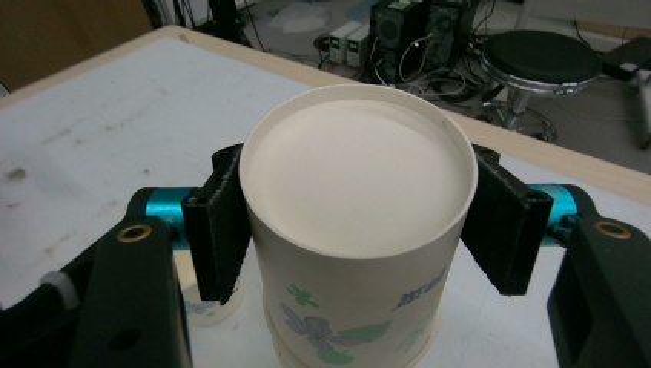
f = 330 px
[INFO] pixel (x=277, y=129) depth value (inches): 4
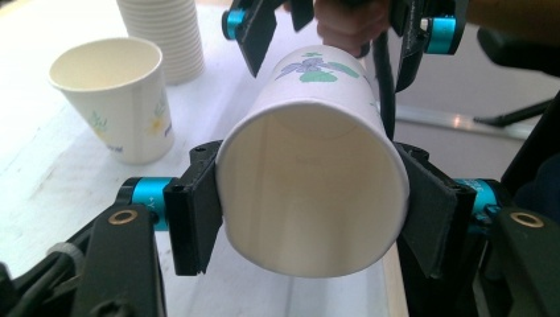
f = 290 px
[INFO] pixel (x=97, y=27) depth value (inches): 16
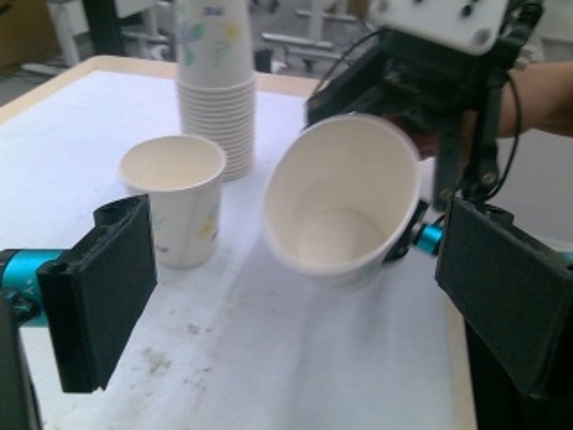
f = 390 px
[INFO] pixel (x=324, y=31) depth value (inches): 118
